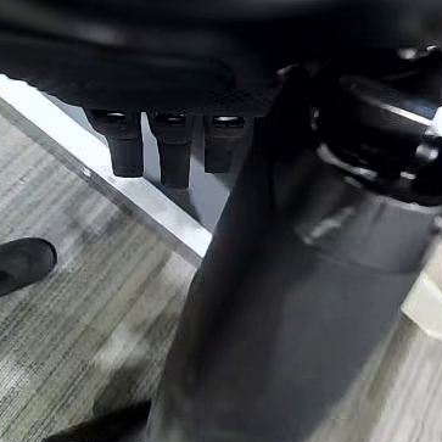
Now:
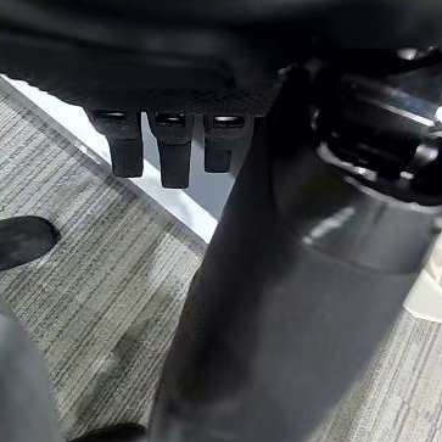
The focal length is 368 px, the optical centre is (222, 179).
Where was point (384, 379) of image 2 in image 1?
[396, 399]
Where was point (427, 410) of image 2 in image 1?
out of view
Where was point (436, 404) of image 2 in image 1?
out of view
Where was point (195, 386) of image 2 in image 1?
on the gripper
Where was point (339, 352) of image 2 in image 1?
on the gripper
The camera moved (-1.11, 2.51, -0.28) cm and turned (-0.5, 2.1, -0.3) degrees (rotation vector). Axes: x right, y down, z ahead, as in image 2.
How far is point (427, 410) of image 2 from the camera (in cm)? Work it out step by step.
Match in image 1: out of view, so can't triangulate
Depth: about 74.4 cm
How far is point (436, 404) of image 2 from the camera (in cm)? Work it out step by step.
Match in image 1: out of view, so can't triangulate
Depth: about 75.4 cm
